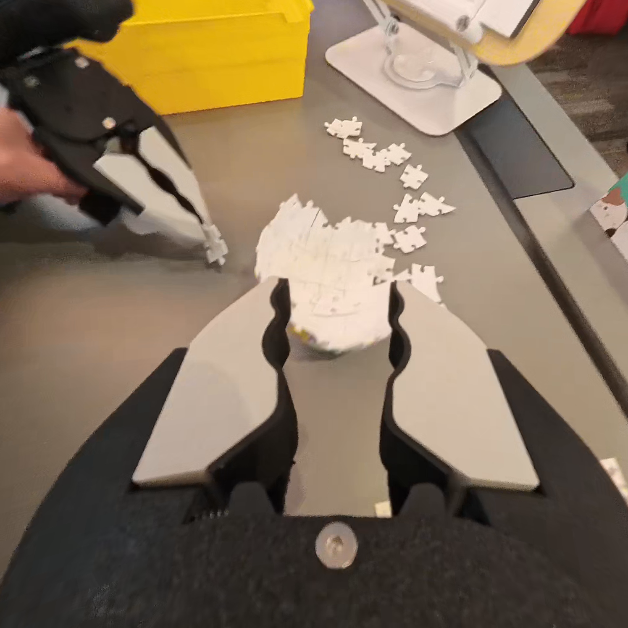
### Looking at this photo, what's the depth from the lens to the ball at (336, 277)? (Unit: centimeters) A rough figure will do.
30

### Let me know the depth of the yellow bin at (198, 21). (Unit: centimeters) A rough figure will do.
35

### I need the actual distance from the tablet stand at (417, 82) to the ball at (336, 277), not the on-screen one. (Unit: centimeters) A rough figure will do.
35

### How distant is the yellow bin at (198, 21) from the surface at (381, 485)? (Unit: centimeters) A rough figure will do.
47

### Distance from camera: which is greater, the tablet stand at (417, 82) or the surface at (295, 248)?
tablet stand at (417, 82)

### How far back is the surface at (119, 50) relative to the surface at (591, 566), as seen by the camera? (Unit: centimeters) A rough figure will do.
31

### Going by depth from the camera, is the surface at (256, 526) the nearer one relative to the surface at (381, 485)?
Yep.

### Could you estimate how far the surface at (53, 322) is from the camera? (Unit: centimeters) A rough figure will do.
32

